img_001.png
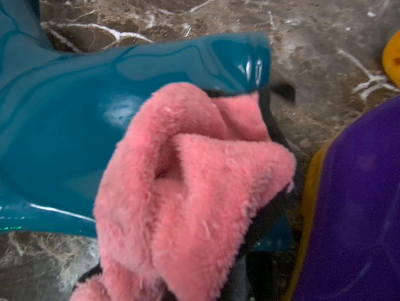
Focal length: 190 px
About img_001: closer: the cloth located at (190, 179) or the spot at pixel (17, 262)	cloth located at (190, 179)
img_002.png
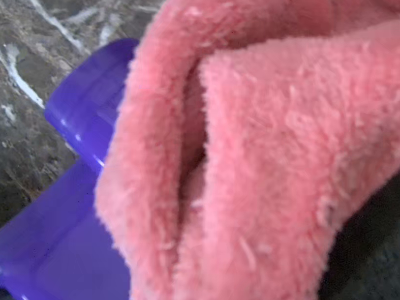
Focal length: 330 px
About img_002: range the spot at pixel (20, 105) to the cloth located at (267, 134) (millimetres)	189
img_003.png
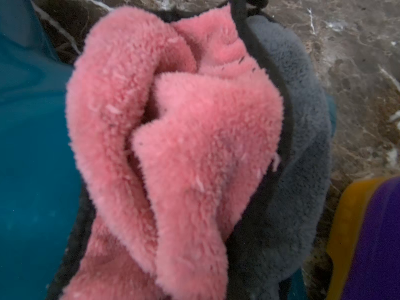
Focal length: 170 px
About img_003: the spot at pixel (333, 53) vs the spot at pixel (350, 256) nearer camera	spot at pixel (350, 256)
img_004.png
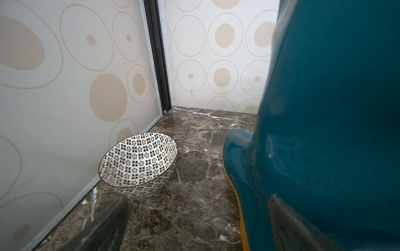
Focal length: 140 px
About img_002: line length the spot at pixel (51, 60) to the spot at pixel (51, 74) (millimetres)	7
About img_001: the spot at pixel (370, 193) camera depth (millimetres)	100
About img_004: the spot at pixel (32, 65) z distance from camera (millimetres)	201
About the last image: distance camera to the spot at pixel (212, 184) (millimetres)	247
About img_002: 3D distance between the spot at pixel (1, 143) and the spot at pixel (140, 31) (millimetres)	124
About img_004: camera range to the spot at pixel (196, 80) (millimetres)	500
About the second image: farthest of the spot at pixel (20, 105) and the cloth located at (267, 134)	spot at pixel (20, 105)
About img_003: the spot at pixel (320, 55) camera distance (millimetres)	144
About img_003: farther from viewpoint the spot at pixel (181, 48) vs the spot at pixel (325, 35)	spot at pixel (325, 35)
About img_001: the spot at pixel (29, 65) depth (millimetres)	131
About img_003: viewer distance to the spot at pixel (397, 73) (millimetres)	139
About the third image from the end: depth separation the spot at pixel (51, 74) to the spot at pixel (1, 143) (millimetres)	35
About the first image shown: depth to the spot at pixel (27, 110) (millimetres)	113
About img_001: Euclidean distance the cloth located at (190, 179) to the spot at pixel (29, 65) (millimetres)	155
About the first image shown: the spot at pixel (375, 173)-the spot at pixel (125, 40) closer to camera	spot at pixel (375, 173)
